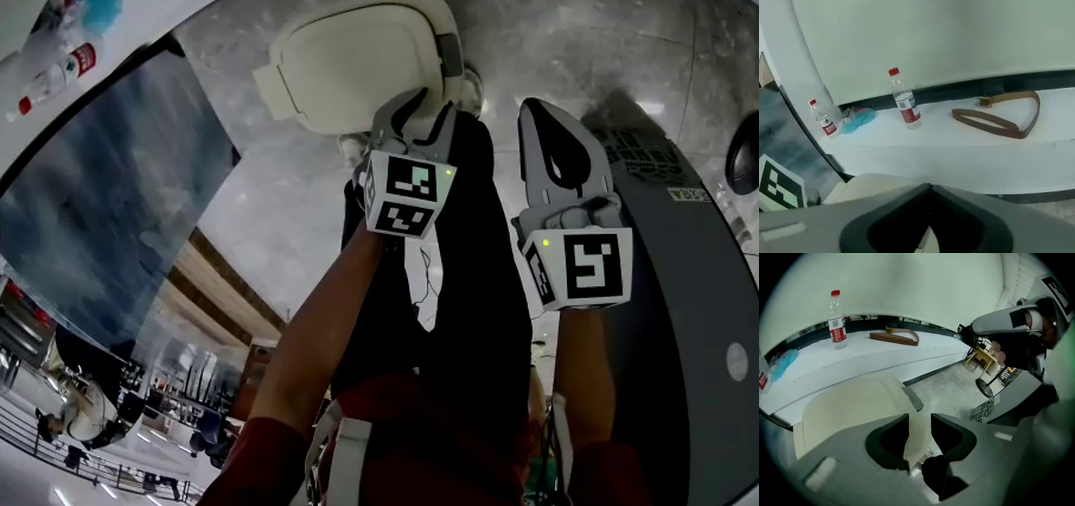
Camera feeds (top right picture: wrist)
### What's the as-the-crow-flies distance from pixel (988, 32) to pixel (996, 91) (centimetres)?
Straight line: 21.4 centimetres.

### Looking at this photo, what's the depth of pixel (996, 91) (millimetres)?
463 millimetres, roughly.

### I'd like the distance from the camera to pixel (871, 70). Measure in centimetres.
Looks like 58.3 centimetres.

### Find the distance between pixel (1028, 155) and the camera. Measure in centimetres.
I'd say 30.3 centimetres.

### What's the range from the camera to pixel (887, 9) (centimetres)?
It's roughly 39.9 centimetres from the lens.

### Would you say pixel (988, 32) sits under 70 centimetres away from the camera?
Yep.

